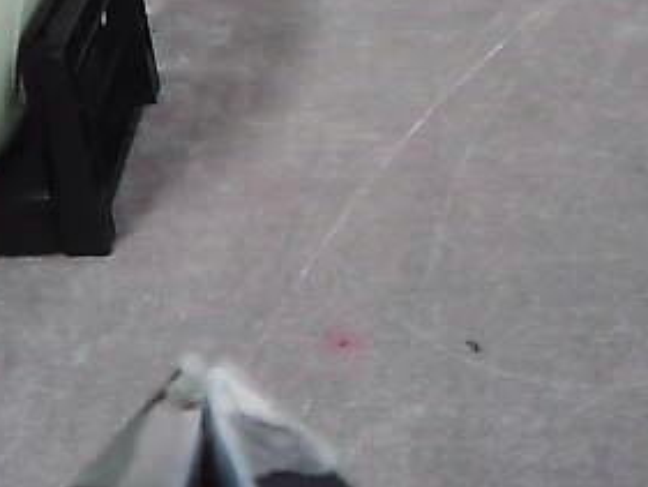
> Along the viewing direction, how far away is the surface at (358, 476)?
About 27.2 cm.
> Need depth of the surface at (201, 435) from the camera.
The depth is 11.1 cm.
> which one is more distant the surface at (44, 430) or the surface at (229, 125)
The surface at (229, 125) is the farther one.
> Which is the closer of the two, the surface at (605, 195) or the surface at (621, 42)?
The surface at (605, 195), it seems.
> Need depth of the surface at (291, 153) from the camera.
About 39.6 cm from the camera.
